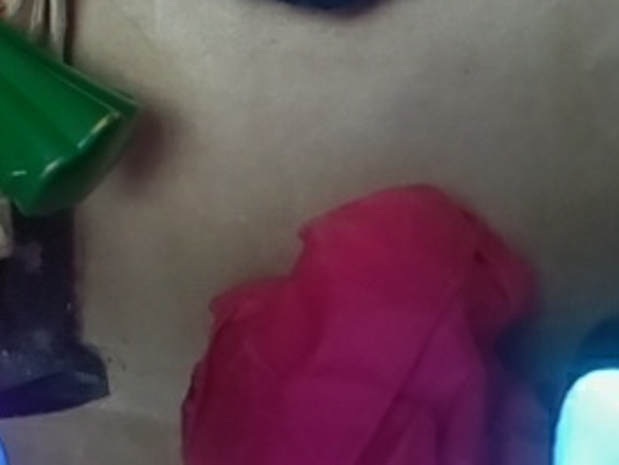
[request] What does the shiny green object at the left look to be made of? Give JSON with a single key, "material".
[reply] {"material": "plastic"}
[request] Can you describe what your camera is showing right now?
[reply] A bunched-up pinkish-red item lies on a dull beige-grey surface, with a glossy green object and a dark item at the left and a bright bluish-white glow at the lower right.
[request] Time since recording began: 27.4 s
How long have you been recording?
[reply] 27.4 seconds
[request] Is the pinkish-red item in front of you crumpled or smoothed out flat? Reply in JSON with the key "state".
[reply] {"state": "crumpled"}
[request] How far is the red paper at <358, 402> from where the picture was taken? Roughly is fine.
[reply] In this image, the depth of the red paper at <358, 402> is roughly 3 inches.
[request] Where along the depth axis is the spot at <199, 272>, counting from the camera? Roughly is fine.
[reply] From the viewpoint of this photo, the spot at <199, 272> is 5 inches away.
